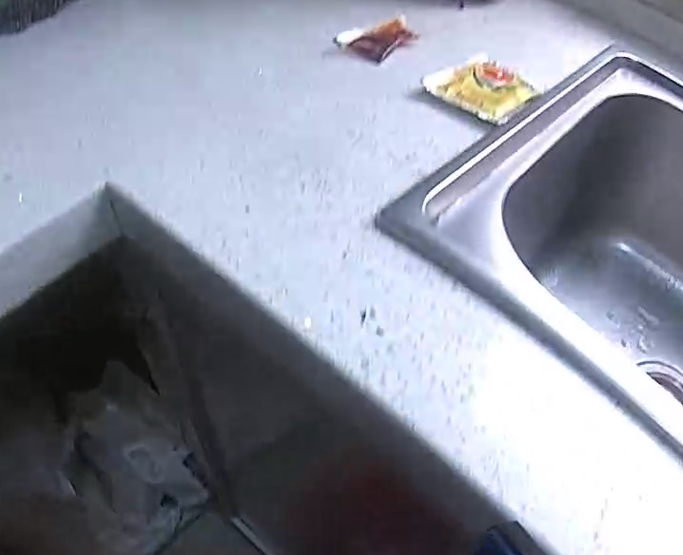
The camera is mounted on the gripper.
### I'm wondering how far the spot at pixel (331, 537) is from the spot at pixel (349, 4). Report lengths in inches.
~20.4 in

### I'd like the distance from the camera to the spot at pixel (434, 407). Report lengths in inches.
~9.6 in

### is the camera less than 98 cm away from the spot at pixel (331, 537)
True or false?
true

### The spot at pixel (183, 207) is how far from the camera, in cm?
~32.4 cm

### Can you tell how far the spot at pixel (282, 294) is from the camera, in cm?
~28.4 cm

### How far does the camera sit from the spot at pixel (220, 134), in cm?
~37.5 cm

